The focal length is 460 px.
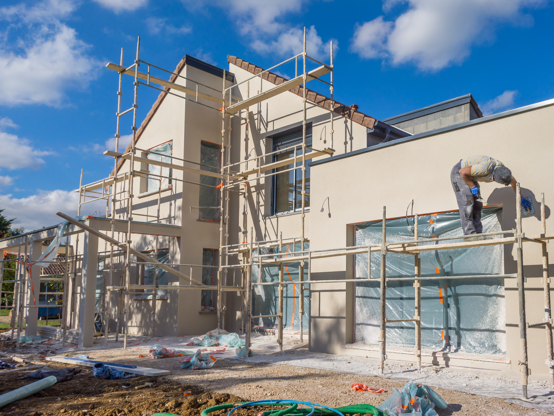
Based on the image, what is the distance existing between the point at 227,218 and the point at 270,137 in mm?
2569

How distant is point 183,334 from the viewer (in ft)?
40.5

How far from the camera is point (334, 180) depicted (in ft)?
30.9

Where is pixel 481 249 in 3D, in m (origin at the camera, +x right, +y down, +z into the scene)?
(3.29, 0.66, 7.35)

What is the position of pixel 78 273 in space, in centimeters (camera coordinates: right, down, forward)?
(-539, 179, 1273)

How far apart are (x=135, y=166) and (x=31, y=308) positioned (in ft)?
17.2

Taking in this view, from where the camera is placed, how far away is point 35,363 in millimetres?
8603

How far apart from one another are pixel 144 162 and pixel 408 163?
273 inches

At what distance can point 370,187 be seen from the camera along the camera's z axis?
872cm

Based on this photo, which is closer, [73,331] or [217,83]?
[73,331]

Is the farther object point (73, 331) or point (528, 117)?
point (73, 331)

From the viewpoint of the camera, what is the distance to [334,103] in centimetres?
1068

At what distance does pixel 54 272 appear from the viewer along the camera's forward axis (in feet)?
59.3

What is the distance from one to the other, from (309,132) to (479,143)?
5226 mm

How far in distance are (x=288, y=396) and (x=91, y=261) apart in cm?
696

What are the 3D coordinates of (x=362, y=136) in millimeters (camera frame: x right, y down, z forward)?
(1904, -1579, 10210)

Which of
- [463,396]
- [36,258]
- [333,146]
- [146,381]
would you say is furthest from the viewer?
[36,258]

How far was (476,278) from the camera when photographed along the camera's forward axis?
23.3ft

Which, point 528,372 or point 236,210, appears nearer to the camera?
point 528,372

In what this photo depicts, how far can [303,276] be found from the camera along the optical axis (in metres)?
10.4

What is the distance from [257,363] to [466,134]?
527 centimetres

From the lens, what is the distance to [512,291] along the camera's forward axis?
6.72 m

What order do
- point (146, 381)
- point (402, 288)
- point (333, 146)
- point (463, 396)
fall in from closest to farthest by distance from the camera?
point (463, 396) < point (146, 381) < point (402, 288) < point (333, 146)
